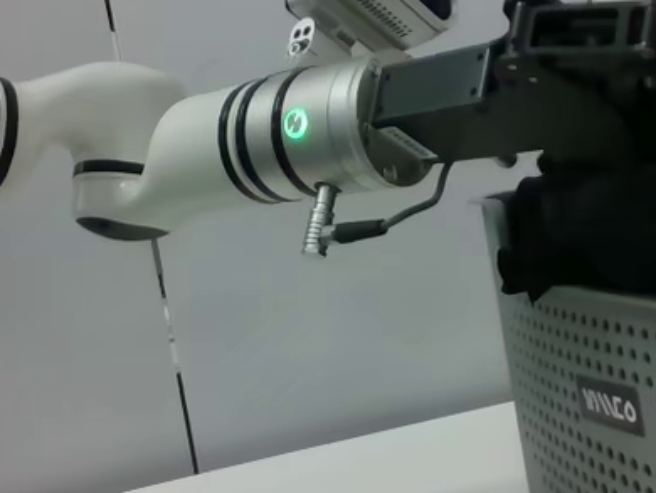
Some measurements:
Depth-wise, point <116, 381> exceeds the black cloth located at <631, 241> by 39.6 centimeters.
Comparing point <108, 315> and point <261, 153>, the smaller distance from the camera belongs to point <261, 153>.
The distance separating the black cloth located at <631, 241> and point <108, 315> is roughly 49.4 centimeters.
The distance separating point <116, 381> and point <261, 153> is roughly 40.0 centimeters.
